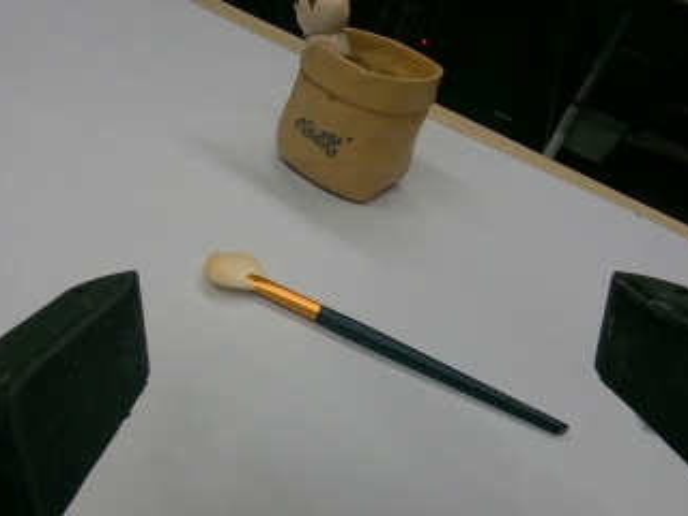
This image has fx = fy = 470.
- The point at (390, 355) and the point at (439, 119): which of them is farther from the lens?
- Between the point at (390, 355) and the point at (439, 119), the more distant from the lens is the point at (439, 119).
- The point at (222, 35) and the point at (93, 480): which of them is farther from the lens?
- Between the point at (222, 35) and the point at (93, 480), the more distant from the lens is the point at (222, 35).
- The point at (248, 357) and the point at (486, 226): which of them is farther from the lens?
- Between the point at (248, 357) and the point at (486, 226), the more distant from the lens is the point at (486, 226).
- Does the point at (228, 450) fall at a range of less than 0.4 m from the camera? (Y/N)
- Y.
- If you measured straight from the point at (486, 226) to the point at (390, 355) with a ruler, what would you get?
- The distance separating the point at (486, 226) and the point at (390, 355) is roughly 0.135 m.
